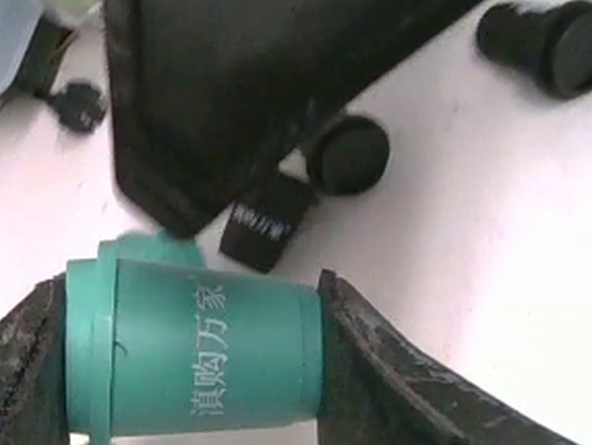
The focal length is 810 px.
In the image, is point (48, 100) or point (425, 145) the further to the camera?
point (48, 100)

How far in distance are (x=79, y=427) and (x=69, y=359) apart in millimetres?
11

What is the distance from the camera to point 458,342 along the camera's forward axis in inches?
11.88

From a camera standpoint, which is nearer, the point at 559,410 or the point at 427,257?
the point at 559,410

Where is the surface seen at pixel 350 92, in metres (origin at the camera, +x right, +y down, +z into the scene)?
(0.006, -0.015, 0.097)

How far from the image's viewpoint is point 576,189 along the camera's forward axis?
12.06 inches

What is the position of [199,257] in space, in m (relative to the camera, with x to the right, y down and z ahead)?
(-0.043, 0.016, 0.359)

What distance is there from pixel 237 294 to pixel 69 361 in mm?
30

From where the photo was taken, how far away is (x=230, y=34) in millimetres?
92

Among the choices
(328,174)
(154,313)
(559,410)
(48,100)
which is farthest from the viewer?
(48,100)

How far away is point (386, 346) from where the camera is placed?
11.9 centimetres

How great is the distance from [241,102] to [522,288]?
223 millimetres

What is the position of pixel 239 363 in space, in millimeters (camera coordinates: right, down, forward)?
(-9, 23, 131)

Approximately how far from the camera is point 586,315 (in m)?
0.286

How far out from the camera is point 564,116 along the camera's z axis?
32.0cm

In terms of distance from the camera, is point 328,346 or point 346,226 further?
point 346,226

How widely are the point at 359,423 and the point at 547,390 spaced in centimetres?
18.4

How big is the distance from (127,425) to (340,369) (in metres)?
0.036

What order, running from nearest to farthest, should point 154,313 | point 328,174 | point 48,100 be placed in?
point 154,313, point 328,174, point 48,100

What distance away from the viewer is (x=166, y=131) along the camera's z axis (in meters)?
0.097

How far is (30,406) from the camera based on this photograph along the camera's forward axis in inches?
3.79

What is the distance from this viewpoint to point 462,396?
4.00 inches

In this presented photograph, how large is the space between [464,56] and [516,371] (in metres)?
0.135
